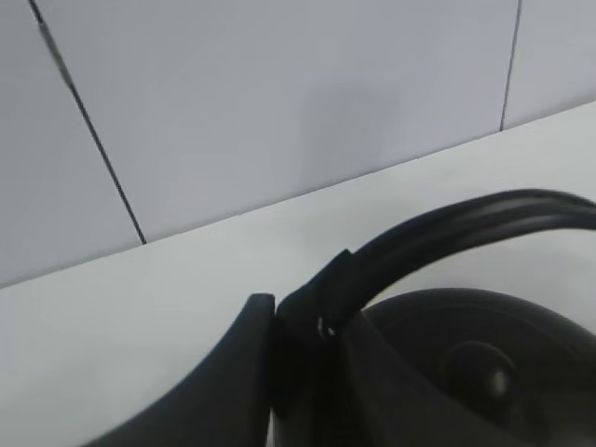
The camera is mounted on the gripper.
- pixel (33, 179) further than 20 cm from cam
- yes
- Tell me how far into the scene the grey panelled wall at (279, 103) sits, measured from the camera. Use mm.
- Roughly 413 mm from the viewpoint.
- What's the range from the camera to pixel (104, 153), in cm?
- Roughly 39 cm from the viewpoint.
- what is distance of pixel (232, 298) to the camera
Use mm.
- I'd say 378 mm.
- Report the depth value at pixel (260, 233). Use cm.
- Close to 44 cm.
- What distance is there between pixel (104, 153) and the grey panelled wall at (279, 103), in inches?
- Estimated: 6 in.
